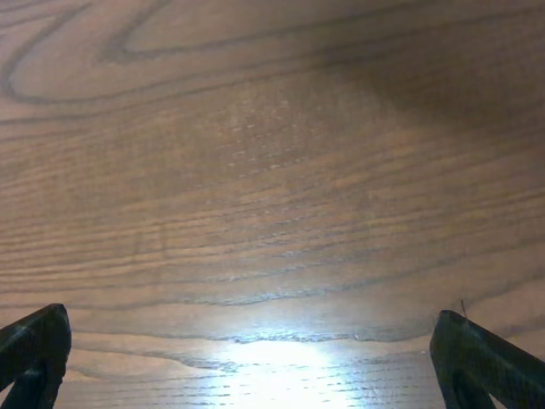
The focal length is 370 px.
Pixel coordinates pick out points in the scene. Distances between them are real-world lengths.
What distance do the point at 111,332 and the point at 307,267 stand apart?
156mm

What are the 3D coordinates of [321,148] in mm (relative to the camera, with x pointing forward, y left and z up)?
(240, -31, 36)

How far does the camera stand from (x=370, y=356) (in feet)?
0.768

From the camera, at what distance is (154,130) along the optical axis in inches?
10.38

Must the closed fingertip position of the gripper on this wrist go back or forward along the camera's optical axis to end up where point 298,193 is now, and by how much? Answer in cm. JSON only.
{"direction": "forward", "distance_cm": 14.9}

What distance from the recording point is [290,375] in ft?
0.801

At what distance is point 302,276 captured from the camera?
242 mm

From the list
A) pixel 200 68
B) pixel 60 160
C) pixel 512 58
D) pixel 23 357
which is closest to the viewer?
pixel 23 357

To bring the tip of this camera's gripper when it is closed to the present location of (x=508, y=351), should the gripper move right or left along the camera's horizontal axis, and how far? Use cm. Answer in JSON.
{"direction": "right", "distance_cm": 5.2}

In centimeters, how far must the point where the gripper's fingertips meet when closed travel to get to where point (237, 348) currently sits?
17.0

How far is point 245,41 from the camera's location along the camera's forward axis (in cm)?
25.0

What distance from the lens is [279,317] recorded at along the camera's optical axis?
246mm

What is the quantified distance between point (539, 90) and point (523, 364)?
20.3 cm

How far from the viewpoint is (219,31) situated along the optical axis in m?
0.254

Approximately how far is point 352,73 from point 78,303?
260 mm

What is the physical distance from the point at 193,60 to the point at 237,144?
7.0 centimetres

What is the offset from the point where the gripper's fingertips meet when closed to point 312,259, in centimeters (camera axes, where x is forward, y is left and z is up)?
(14.7, -3.2, -0.1)

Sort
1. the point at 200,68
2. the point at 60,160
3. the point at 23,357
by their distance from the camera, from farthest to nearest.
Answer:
the point at 60,160 > the point at 200,68 > the point at 23,357

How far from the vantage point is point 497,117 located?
22.1cm

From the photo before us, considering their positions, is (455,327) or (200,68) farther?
(200,68)

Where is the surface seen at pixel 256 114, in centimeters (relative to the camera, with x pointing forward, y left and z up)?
(24.9, 1.1, 6.1)

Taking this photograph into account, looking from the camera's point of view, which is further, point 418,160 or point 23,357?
point 418,160

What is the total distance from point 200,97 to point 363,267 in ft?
0.523

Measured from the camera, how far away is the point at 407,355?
0.230 m

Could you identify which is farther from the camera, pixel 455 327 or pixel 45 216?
pixel 45 216

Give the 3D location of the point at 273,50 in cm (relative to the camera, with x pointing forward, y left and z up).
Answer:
(24.7, 0.0, 10.3)

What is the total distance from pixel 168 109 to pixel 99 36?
84 millimetres
